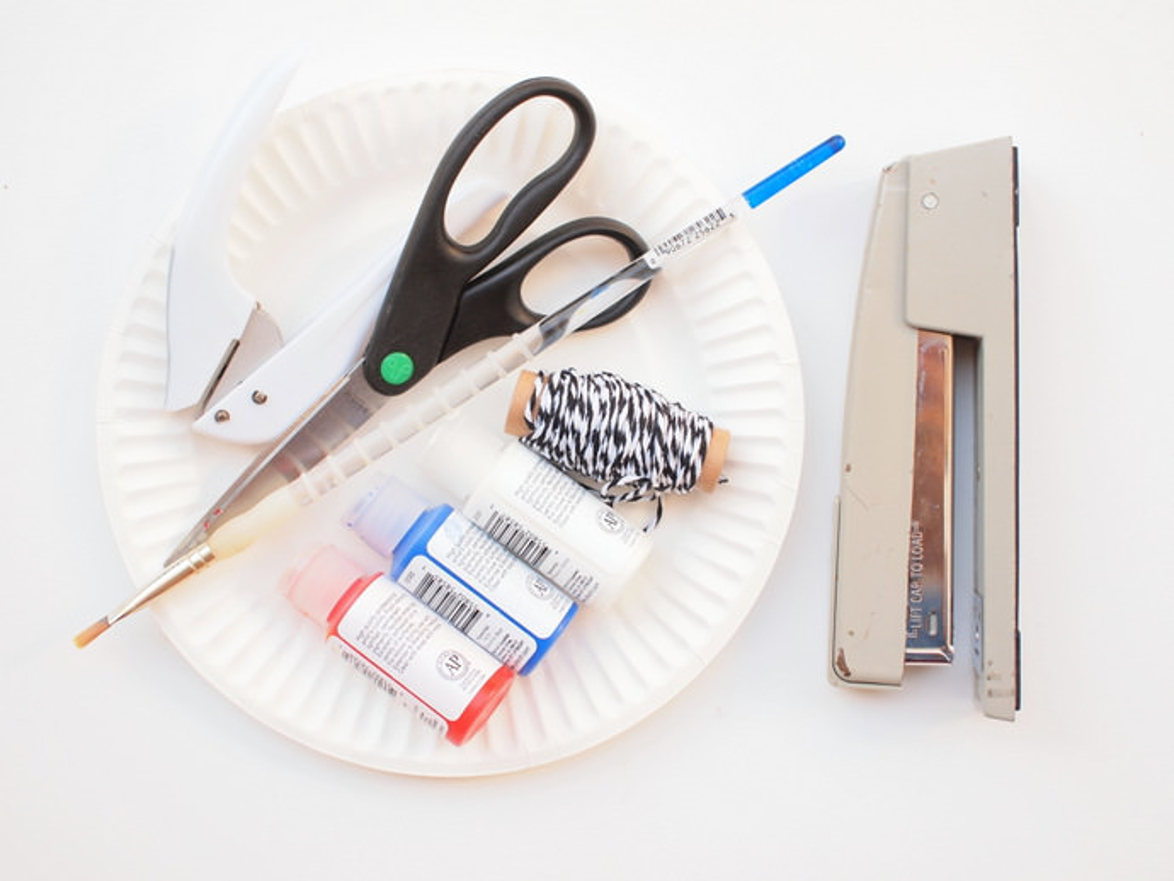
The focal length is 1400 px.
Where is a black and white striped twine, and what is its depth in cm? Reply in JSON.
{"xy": [616, 434], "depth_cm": 44.5}
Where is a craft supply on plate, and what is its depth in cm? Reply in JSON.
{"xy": [434, 409], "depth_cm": 45.9}
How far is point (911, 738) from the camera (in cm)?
48.3
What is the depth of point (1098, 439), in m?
0.48
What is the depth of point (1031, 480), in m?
0.48
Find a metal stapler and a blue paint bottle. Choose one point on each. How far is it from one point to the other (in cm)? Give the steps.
Metal stapler: pixel (912, 424), depth ≈ 46.0 cm
Blue paint bottle: pixel (463, 575), depth ≈ 44.5 cm
Difference in the image plane ≈ 15.4 cm
Depth difference = 46.0 − 44.5 = 1.5 cm
Distance = √(difference in the image plane² + depth difference²) = √(15.4² + 1.5²) = 15.5 cm
